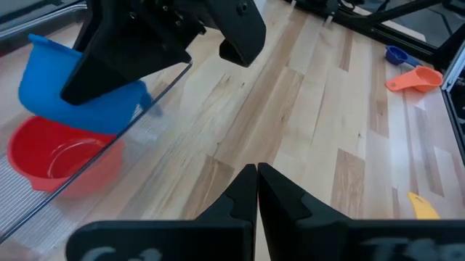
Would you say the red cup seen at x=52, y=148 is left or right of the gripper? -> left
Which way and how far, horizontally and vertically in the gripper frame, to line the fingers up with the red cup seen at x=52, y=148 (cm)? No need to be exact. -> left 20 centimetres, down 4 centimetres
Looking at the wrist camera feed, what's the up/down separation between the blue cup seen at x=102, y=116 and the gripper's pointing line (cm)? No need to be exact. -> up 1 centimetre
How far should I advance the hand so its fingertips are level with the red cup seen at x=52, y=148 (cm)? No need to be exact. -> 13 centimetres
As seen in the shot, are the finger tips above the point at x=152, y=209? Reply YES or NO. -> YES
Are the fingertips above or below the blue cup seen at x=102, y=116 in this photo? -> below
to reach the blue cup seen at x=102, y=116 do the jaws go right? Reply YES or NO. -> NO
